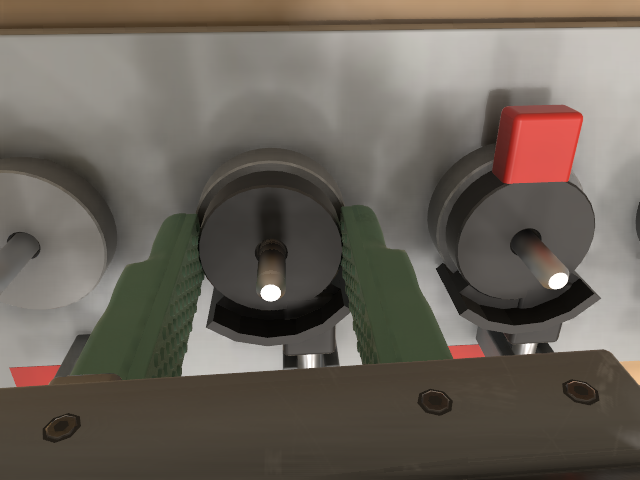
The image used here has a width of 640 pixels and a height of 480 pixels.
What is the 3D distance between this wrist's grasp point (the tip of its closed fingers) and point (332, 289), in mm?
26

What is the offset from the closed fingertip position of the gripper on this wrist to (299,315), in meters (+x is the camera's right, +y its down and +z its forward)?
(0.009, 0.026, 0.003)

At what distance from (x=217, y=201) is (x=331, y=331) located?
0.191 feet

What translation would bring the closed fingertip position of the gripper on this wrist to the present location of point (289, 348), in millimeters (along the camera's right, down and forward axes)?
(5, 38, 9)

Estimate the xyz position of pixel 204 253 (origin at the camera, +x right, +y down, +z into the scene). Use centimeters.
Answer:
(-3.5, 0.4, 15.2)

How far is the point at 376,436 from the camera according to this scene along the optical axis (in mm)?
66

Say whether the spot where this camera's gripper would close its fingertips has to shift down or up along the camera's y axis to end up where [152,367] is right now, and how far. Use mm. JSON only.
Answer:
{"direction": "down", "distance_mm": 26}

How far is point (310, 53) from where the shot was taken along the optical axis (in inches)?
5.97

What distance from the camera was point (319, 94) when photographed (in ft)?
0.517

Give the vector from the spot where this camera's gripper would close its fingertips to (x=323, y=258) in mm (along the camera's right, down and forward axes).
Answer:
(16, 7, -7)

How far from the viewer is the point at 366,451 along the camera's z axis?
0.209 feet

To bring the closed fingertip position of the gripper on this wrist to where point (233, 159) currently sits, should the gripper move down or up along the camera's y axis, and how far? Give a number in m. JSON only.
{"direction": "up", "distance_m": 0.025}

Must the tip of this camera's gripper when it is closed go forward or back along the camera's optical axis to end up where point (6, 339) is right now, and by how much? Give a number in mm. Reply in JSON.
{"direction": "forward", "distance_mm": 30}

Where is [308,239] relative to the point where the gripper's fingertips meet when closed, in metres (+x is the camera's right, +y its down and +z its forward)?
(0.012, 0.001, -0.010)

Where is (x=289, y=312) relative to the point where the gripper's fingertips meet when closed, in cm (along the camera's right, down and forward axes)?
(0.6, 2.4, 0.2)

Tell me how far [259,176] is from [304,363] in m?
0.070

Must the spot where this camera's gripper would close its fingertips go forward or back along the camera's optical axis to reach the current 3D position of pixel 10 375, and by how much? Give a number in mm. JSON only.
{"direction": "forward", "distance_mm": 38}

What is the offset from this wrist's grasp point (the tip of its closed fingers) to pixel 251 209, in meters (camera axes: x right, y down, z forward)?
(-0.004, -0.008, -0.017)

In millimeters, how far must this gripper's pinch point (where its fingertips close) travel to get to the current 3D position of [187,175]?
35

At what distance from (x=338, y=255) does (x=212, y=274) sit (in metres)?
0.039
